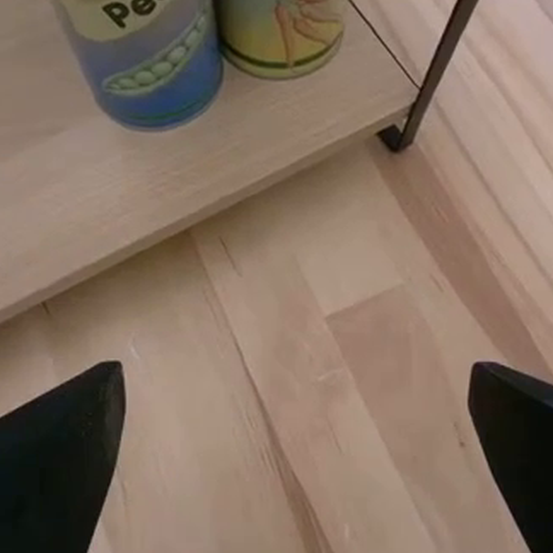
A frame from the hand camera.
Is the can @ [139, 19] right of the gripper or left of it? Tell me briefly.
My answer: left.
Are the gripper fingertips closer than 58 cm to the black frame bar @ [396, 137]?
Yes.
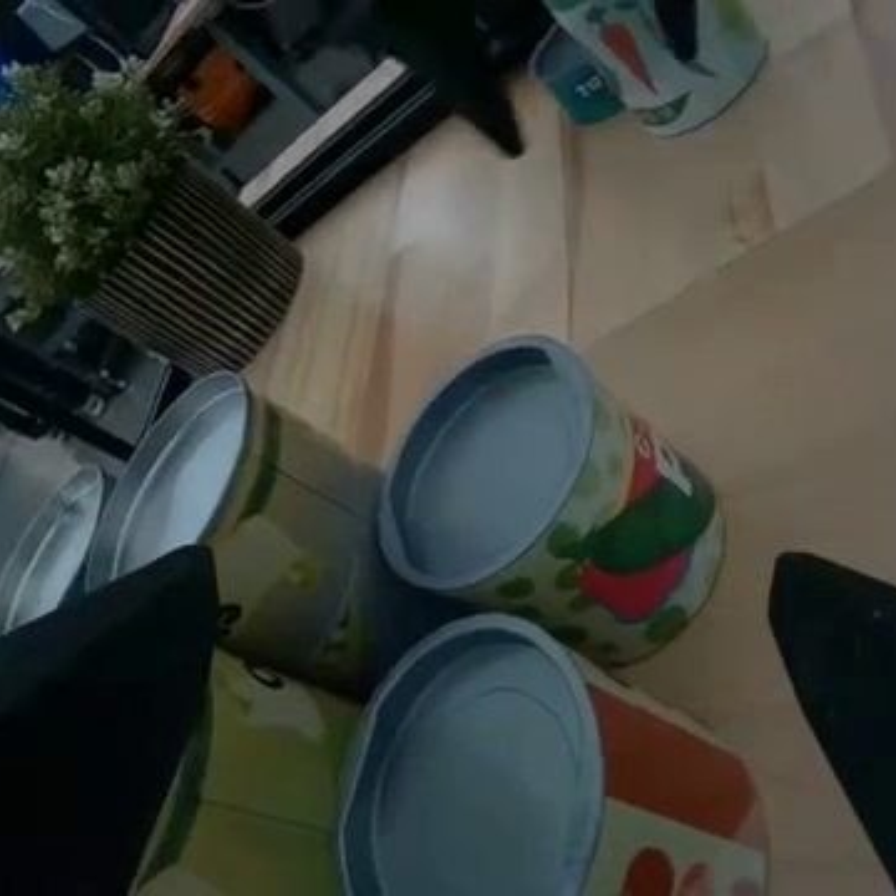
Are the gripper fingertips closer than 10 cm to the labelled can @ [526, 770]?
Yes.
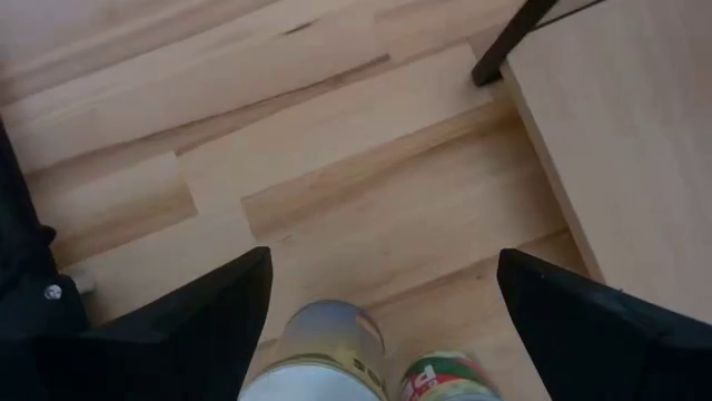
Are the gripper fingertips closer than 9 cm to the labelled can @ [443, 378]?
No.
